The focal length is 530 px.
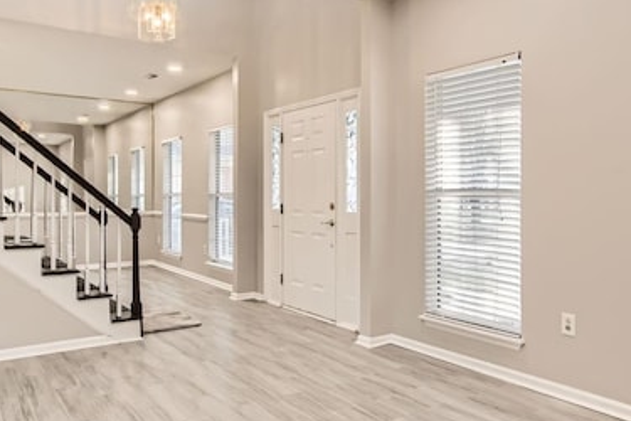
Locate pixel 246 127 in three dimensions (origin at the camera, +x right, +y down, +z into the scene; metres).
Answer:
(-0.80, -0.96, 6.02)

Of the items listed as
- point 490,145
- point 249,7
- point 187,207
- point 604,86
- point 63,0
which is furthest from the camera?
point 187,207

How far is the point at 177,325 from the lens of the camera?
187 inches

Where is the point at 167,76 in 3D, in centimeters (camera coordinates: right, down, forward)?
(-198, -178, 685)

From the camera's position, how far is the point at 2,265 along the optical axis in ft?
11.9

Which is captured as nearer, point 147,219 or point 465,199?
point 465,199

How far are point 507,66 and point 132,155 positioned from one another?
7.39 m

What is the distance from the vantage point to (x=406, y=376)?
3570 mm

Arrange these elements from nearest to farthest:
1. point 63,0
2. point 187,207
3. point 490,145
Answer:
1. point 490,145
2. point 63,0
3. point 187,207

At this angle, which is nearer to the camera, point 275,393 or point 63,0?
point 275,393

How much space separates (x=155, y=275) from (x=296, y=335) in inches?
151

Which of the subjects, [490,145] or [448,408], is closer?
[448,408]

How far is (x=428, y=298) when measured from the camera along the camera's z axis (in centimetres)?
409

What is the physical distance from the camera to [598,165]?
309 cm

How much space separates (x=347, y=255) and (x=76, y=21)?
11.2 feet

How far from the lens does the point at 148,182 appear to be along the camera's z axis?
8847 mm

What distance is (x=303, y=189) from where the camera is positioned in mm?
5330

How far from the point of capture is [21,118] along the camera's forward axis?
29.5ft

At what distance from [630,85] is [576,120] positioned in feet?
1.05

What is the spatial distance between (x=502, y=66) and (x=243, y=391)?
8.63ft

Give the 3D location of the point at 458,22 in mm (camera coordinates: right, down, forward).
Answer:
(991, -1319, 3786)

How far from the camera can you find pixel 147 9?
4387 mm

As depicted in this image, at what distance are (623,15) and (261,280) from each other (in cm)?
430
